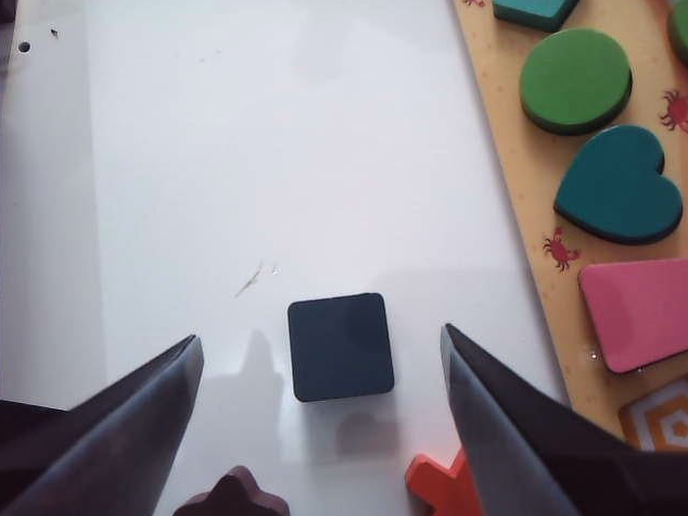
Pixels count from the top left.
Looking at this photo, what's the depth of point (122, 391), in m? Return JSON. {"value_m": 0.089}
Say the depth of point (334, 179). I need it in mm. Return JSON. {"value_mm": 182}
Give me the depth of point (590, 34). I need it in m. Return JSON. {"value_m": 0.160}
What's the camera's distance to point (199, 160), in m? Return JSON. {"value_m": 0.189}
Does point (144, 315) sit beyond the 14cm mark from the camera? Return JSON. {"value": true}
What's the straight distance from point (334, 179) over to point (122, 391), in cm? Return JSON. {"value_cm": 11.3}
